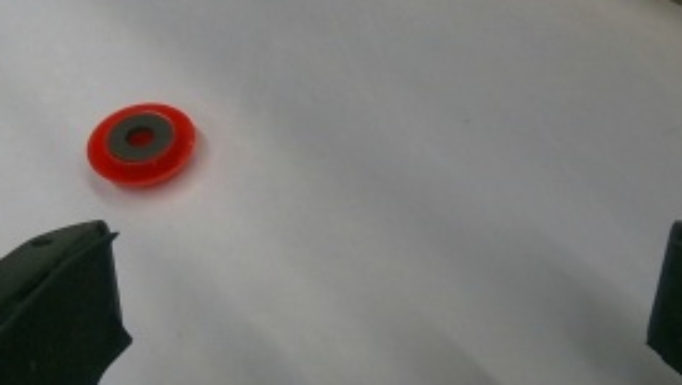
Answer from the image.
**Question:** What is the distance between the camera and the spot at [410, 43]?
**Answer:** Approximately 18.6 centimetres.

**Question:** What's the depth of the spot at [148, 58] in this frame?
**Answer:** Approximately 17.9 centimetres.

**Question:** How far is the spot at [410, 43] from the spot at [323, 298]?
**Answer:** Approximately 9.9 centimetres.

